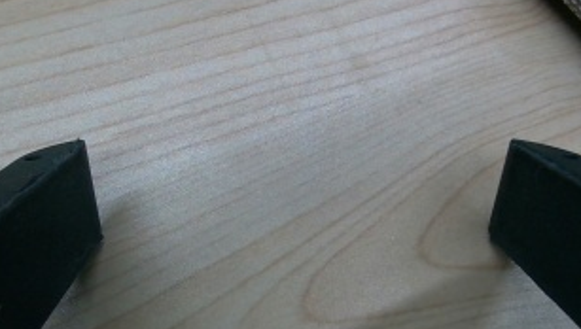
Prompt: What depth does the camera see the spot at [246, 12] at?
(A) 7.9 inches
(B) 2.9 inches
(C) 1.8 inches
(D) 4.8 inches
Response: (D)

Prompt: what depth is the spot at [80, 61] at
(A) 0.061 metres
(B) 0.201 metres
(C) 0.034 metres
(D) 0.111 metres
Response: (D)

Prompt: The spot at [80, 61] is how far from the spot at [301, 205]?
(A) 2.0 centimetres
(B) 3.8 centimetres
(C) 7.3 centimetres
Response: (C)

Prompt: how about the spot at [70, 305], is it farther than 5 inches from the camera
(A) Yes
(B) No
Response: (B)

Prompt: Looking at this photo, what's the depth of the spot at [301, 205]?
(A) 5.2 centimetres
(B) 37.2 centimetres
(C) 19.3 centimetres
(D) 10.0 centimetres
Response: (D)

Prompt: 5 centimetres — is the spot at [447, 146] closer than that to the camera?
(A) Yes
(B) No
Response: (B)

